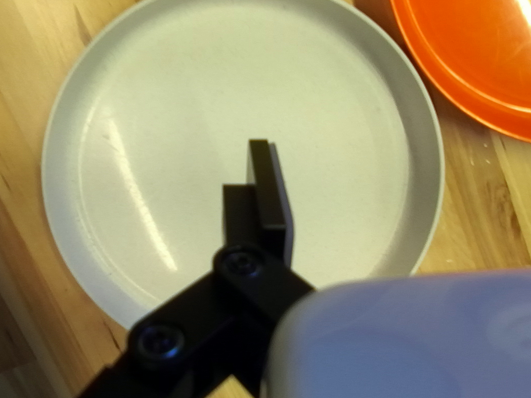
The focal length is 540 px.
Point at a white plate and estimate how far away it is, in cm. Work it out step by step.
Location: (176, 111)
Endpoints: (41, 176), (431, 103)
Apparent size = sqrt((431 - 41)^2 + (176 - 103)^2) = 397 px
Physical size: about 24.5 cm
Distance = focal length * physical size / apparent size = 540 * 24.5 / 397 = 33.3 cm
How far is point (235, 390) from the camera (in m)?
0.398
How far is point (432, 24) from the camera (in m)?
0.328
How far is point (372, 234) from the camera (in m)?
0.363
